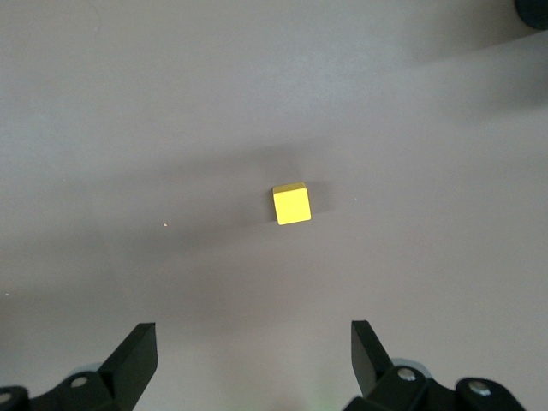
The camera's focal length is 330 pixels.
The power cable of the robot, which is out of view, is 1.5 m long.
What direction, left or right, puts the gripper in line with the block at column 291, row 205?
right
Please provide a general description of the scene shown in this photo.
A small yellow cube rests on a plain grey surface, with soft shadows around it. Two black gripper fingers enter from the bottom edge, and part of a dark object is visible in the top right corner.
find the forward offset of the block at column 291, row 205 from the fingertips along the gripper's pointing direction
approx. 32.0 cm
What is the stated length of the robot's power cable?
It is 1.5 m.
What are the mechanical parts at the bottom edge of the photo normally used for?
They are normally used for grasping and holding objects.
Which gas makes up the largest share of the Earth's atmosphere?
Nitrogen makes up the largest share of the Earth's atmosphere.
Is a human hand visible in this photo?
No, no human hand is visible in this photo.
